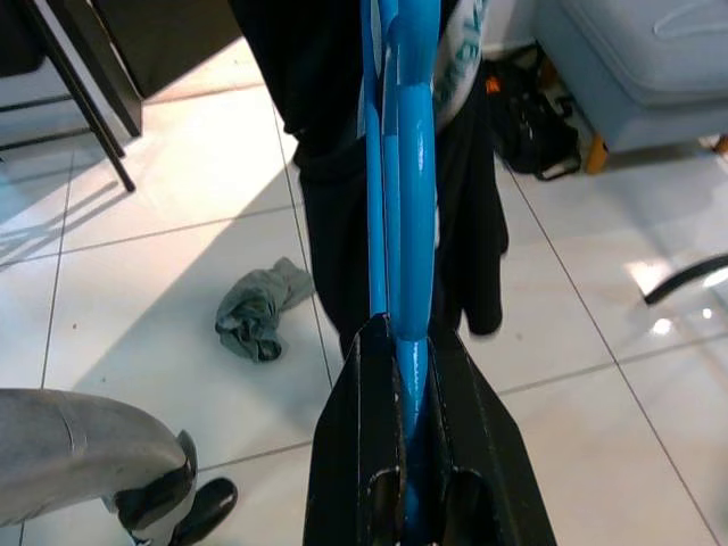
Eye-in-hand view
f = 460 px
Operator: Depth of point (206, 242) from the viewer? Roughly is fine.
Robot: ~106 cm
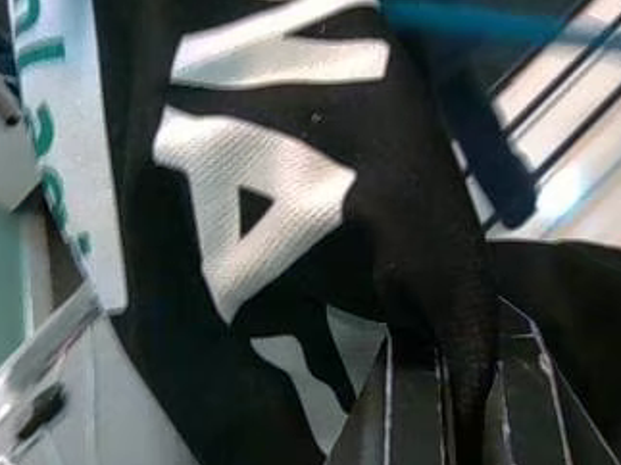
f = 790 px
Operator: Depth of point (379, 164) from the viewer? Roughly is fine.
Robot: ~11 cm
